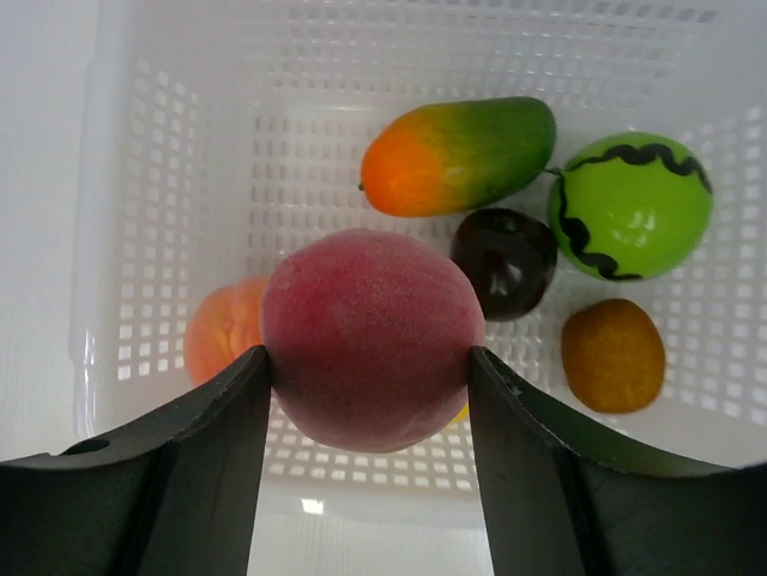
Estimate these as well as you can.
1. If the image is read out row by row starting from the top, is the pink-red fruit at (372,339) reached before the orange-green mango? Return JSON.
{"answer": "no"}
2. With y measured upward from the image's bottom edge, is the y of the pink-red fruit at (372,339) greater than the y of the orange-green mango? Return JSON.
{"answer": "no"}
